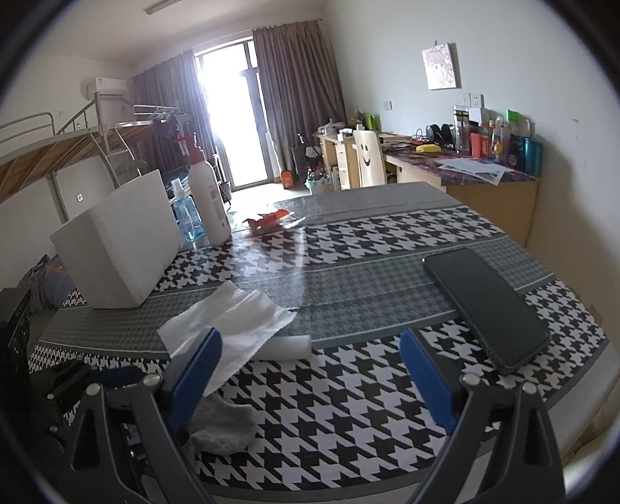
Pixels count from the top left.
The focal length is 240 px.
Question: how about the blue bottle at column 188, row 216, is it farther than 27 inches from the camera
Write 1 for yes and 0 for no.
Answer: 0

Question: What is the distance between the camera and pixel column 274, row 171? I need it in inches.
Answer: Around 143.6 inches.

Question: please estimate depth for the paper towel at column 229, row 330
I need it in inches.
Answer: Around 8.2 inches.

Question: I want to know how far the blue bottle at column 188, row 216 is from the dark phone at column 484, row 306. I need it in inches.
Answer: Around 19.2 inches.

Question: What's the 3D distance the paper towel at column 229, row 330 to pixel column 163, row 330? I need it in inches.
Answer: Around 3.3 inches.

Question: In terms of depth, which comes first from the camera: the roll at column 288, row 347 or pixel column 338, row 279?
Answer: The roll at column 288, row 347.

Question: distance camera the dark phone at column 484, row 306
I need it in inches.
Answer: Around 6.9 inches.

Question: Find the distance between the grey cloth at column 223, row 430 and the camera. I need it in inches.
Answer: Around 5.3 inches.

